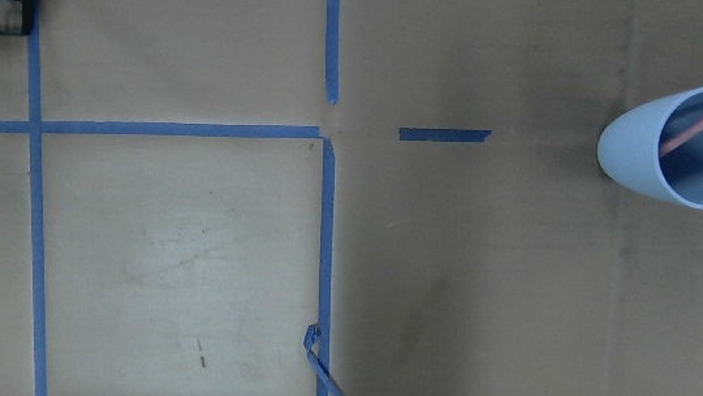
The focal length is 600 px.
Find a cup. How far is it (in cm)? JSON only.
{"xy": [678, 151], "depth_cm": 46.7}
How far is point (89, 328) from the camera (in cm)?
50.9
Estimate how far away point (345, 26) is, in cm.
47.7
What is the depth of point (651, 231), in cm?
49.0
